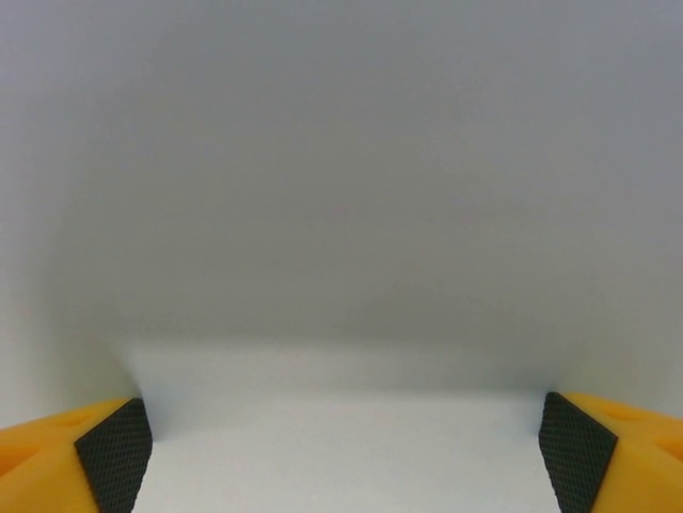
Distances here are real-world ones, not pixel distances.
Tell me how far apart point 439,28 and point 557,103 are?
0.023m

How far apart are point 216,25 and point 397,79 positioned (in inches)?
1.13

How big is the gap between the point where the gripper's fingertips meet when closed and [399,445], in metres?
0.015

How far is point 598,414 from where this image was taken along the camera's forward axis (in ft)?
0.250

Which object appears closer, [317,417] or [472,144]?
[472,144]

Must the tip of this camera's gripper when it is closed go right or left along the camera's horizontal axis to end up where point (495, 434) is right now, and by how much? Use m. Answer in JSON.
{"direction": "right", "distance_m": 0.034}

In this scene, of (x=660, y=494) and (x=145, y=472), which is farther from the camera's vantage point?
(x=145, y=472)

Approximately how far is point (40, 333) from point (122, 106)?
5.0 centimetres

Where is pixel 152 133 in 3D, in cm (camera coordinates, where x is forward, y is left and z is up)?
(6.9, 3.0, 2.1)

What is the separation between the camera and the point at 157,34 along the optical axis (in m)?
0.063

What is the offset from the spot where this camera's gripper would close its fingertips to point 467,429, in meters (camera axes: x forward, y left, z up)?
(0.000, -0.028, -0.003)

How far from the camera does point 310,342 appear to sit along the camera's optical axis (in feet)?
0.276

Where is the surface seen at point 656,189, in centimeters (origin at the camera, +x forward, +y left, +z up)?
(7.2, -5.6, 1.2)

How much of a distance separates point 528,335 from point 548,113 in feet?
0.138

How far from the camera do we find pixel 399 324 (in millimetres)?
83

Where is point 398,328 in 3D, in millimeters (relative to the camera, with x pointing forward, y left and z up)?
(83, -12, -14)

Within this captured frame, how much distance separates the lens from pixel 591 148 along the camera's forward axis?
0.070m

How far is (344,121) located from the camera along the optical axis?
0.223 feet

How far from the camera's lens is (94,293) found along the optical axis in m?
0.080

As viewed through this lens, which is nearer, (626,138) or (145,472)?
(626,138)

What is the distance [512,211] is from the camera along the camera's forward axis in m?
0.074

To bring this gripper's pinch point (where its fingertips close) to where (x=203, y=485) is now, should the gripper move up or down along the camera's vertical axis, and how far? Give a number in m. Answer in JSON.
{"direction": "down", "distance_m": 0.020}

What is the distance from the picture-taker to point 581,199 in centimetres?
7.3

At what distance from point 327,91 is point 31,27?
0.045m
